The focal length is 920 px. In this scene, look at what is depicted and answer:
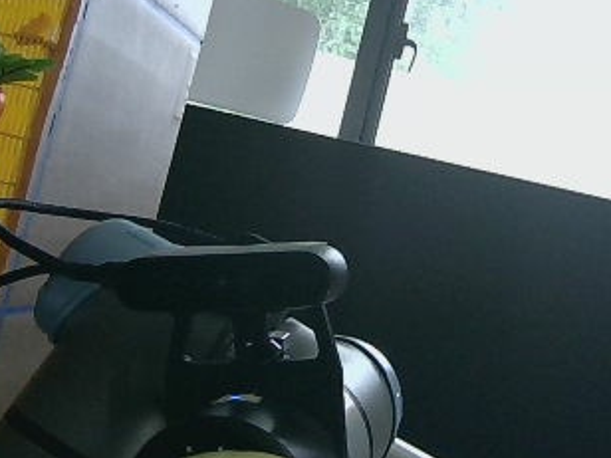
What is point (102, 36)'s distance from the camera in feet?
3.62

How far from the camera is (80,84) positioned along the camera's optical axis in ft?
3.55

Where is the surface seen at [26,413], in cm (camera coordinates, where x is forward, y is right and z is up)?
(47.5, -13.6, -9.0)

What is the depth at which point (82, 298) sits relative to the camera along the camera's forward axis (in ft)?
1.67

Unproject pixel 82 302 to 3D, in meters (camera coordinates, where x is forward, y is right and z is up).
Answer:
(0.507, -0.118, -0.039)

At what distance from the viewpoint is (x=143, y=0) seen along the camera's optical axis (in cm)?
120.0

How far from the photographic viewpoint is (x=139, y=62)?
1237 mm

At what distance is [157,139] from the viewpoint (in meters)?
1.38

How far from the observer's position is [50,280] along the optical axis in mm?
538

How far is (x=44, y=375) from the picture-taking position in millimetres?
486

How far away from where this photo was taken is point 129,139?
1276 millimetres
